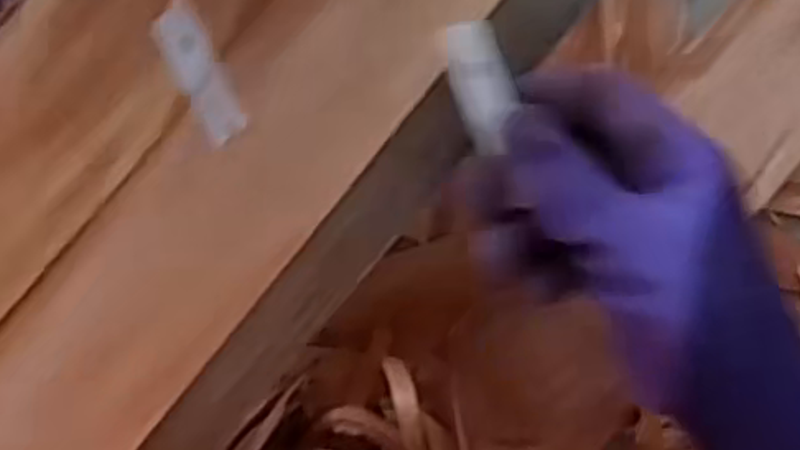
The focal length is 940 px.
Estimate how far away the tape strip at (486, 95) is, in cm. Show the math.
Edge pixels: (455, 23), (504, 152)
Physical size ≈ 4.6 cm
Apparent size = √((504 − 455)² + (152 − 23)²) = 138 px
Distance from the camera = focal length × physical size ÷ apparent size = 940 × 4.6 ÷ 138 = 31.3 cm
